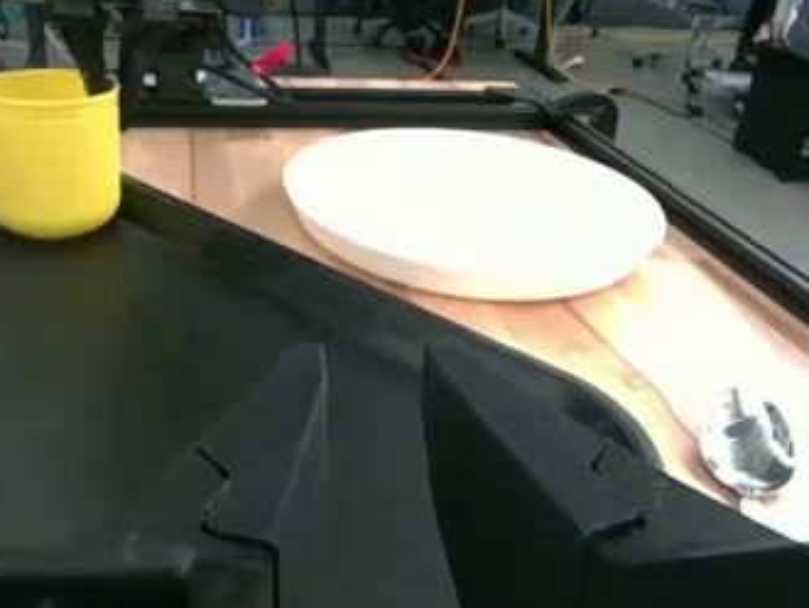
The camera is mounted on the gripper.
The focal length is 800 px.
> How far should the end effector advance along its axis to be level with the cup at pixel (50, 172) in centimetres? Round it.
37 cm.
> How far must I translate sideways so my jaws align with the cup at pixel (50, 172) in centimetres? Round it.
17 cm left.
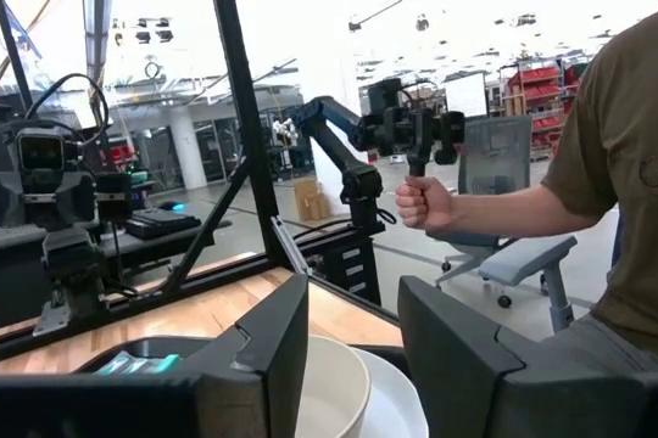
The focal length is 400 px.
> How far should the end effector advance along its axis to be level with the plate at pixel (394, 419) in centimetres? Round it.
17 cm.
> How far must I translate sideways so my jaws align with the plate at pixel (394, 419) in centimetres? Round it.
6 cm right.
